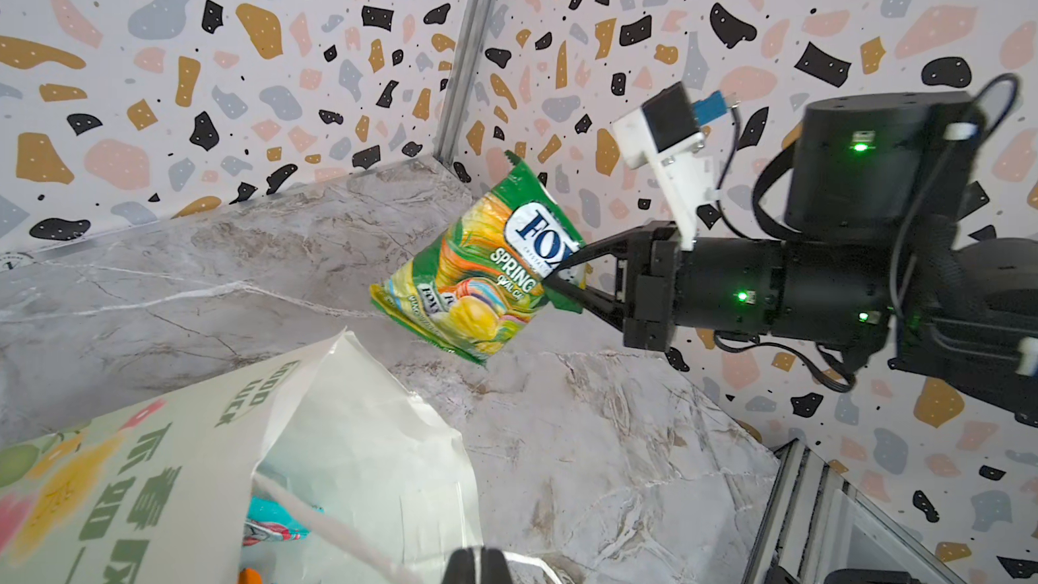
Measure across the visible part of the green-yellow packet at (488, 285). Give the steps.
True size ≈ 13.5 cm
Edges: (431, 342), (563, 213)
Apparent size = √((563 - 431)² + (342 - 213)²) = 185 px
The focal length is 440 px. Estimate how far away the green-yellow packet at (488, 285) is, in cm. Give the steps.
Depth = focal length × true size / apparent size = 440 × 13.5 / 185 = 32.1 cm
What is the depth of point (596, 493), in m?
0.479
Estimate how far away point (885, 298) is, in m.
0.234
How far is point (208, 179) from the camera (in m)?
0.556
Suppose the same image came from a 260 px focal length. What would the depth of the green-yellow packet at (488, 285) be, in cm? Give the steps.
Depth = focal length × true size / apparent size = 260 × 13.5 / 185 = 19.0 cm
